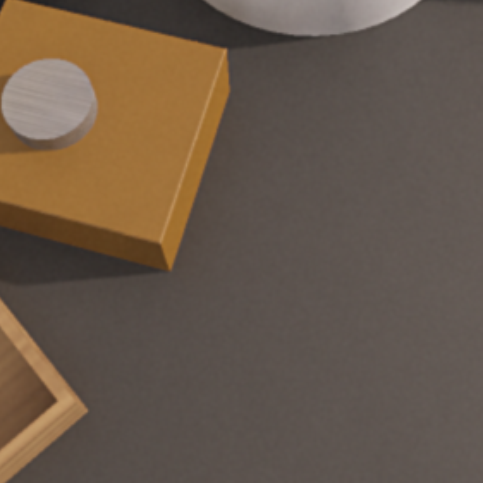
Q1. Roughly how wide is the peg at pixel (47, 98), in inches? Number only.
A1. 1

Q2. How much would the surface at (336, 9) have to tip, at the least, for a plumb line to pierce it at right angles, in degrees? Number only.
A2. 83

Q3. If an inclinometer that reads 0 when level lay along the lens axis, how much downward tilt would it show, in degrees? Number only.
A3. 72

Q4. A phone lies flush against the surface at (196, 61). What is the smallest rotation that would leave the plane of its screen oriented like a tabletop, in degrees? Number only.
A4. 0

